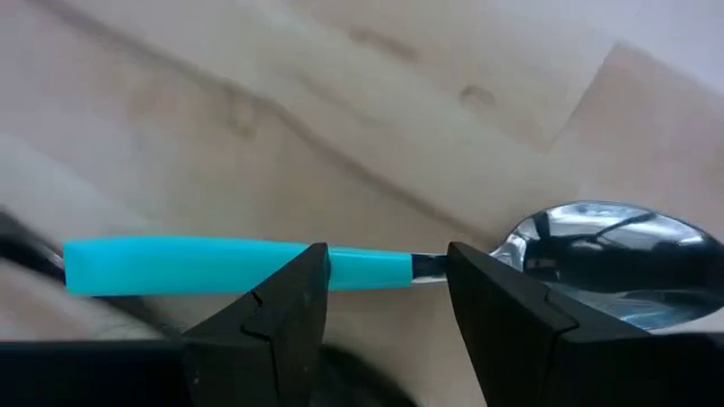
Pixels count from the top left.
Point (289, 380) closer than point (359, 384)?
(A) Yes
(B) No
(A)
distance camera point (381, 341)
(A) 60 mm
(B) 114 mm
(B)
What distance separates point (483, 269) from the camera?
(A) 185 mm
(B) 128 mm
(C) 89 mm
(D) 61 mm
(C)
